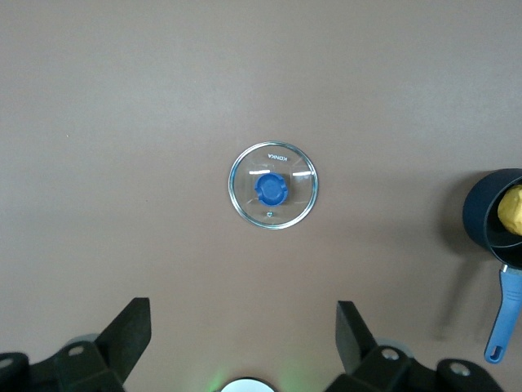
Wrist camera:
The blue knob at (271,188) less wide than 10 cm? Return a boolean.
True

